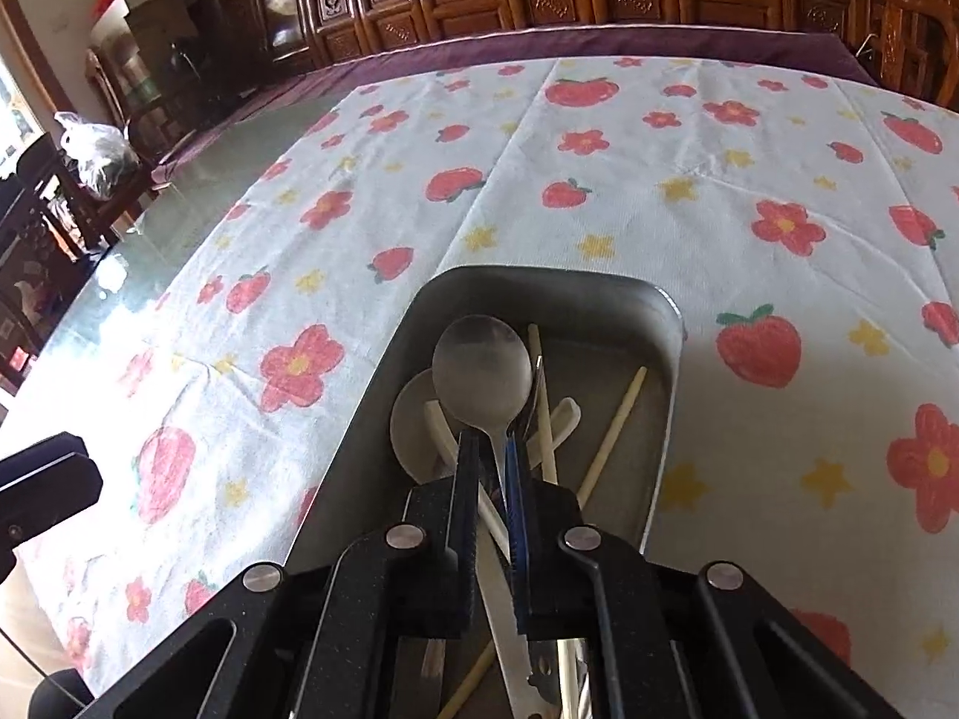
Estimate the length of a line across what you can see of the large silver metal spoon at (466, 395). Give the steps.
Actual size ≈ 3.8 cm
Endpoints: (434, 387), (520, 411)
Size in pixels = √((520 - 434)² + (411 - 387)²) = 89 px
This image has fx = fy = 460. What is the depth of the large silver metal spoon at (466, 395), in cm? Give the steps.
Depth = focal length · actual size / size in pixels = 460 · 3.8 / 89 = 19.6 cm
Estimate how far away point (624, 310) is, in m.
0.20
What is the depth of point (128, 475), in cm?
26.7
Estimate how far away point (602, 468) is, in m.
0.20
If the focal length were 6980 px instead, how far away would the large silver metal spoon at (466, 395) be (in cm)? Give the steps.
Depth = focal length · actual size / size in pixels = 6980 · 3.8 / 89 = 298.0 cm
